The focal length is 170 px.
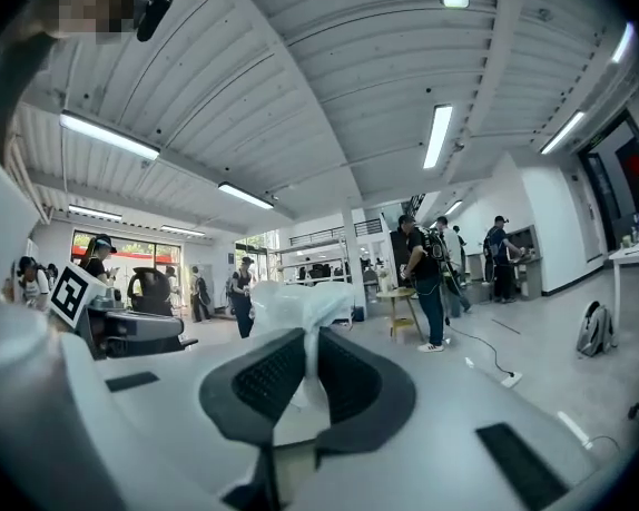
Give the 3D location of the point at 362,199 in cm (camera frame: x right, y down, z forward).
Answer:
(100.6, -129.5, 374.4)

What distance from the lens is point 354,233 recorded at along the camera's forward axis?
12.648 feet

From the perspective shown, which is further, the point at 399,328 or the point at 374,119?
the point at 399,328

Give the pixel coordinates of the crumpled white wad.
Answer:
[294,306]

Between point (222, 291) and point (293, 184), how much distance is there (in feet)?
13.952

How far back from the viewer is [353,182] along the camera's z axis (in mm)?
2916

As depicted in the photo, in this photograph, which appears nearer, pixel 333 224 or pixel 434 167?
pixel 434 167

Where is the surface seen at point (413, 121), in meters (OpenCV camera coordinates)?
(1.279, -1.772, 1.710)

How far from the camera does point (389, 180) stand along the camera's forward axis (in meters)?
3.253

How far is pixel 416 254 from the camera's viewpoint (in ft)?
5.434

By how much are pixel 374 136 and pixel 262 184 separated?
82.56 inches

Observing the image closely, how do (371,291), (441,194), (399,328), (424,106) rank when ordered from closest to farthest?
(424,106)
(399,328)
(441,194)
(371,291)

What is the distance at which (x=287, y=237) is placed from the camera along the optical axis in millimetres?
5183

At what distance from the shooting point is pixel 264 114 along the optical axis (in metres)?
1.488

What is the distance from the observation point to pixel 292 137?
6.286 feet

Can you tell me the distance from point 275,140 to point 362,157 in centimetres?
140.3

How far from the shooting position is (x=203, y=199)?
2.983m

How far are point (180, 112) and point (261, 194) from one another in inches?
84.76
